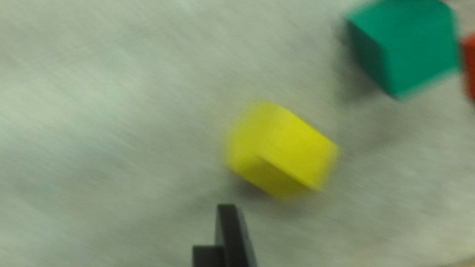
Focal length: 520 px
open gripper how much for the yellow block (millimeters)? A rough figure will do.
About 56 mm.
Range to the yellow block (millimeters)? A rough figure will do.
250 mm.
